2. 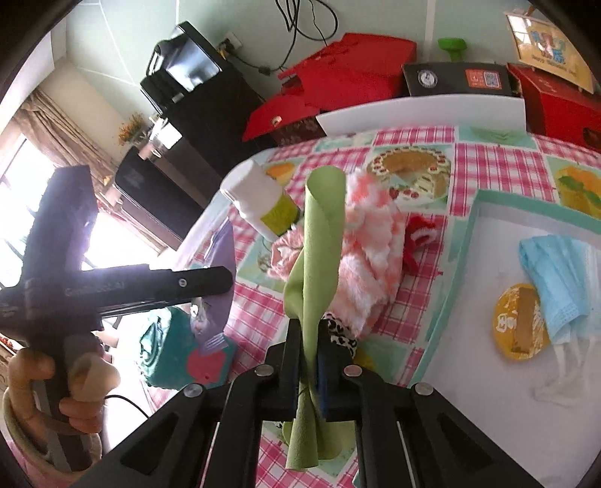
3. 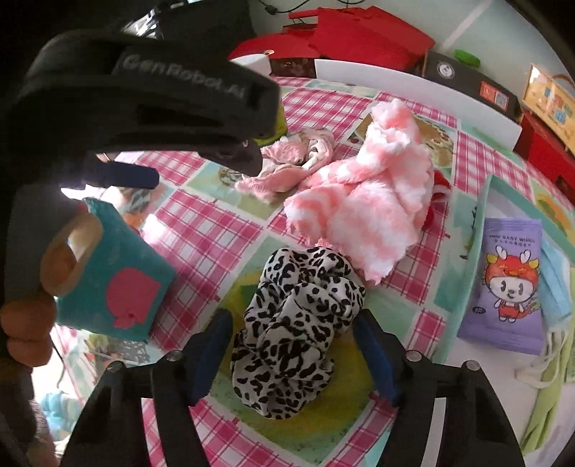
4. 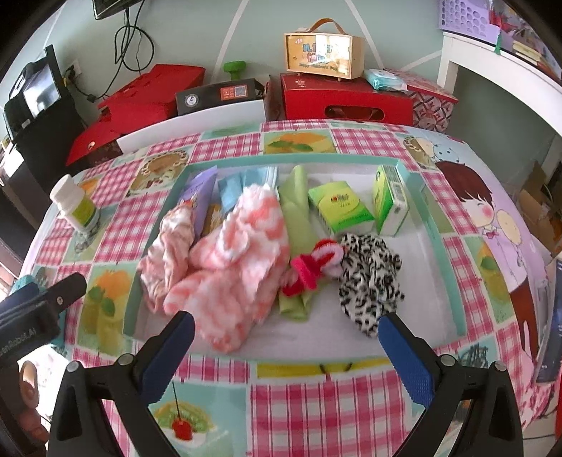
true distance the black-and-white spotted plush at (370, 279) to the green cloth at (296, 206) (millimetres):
108
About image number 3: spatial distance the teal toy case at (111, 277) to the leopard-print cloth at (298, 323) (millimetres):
108
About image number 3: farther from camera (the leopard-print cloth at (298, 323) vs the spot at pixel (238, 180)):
spot at pixel (238, 180)
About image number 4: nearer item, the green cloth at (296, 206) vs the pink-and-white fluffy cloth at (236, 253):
pink-and-white fluffy cloth
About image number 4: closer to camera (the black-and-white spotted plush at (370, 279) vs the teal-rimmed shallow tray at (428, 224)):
black-and-white spotted plush
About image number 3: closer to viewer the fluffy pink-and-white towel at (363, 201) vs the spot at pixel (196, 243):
fluffy pink-and-white towel at (363, 201)
